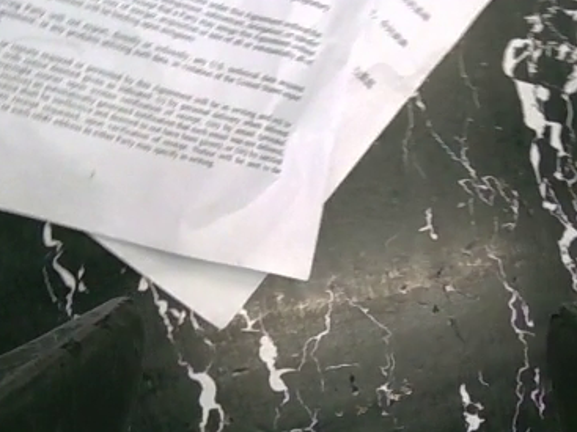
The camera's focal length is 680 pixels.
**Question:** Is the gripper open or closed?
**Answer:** It is open.

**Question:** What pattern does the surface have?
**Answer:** It is dark with irregular white marble-like veins.

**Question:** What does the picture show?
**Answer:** Overlapping sheets of white paper, with printed text visible, lie on a dark marble-patterned surface, with dark gripper fingers at the lower edges.

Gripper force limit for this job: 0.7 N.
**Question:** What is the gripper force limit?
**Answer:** 0.7 N

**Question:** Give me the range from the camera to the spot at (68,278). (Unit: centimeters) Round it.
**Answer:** It's roughly 31 cm from the lens.

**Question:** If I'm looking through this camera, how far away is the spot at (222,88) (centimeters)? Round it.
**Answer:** 31 cm or so.

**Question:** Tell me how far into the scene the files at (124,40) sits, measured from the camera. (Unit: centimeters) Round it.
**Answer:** The files at (124,40) sits about 31 cm away.

